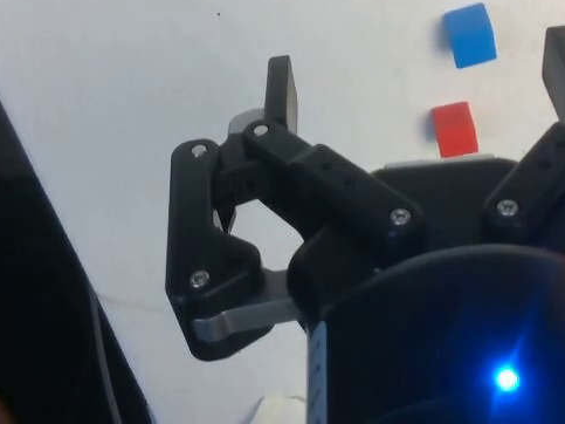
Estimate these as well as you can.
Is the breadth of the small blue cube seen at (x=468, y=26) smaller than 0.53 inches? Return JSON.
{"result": false}
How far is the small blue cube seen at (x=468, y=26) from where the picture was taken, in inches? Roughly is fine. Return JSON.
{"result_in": 19}
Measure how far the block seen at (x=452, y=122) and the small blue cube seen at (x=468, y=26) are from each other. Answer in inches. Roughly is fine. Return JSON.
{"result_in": 3}
